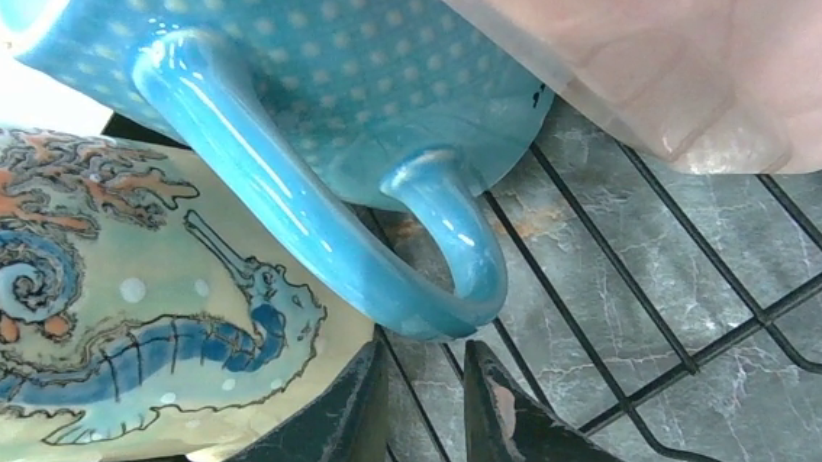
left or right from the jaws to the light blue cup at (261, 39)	Left.
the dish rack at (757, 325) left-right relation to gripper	Right.
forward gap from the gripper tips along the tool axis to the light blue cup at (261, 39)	13 mm.
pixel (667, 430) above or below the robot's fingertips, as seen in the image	Below.
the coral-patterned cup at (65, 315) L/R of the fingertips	Left.
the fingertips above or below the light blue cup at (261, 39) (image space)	Below.
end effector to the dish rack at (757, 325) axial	7 mm.
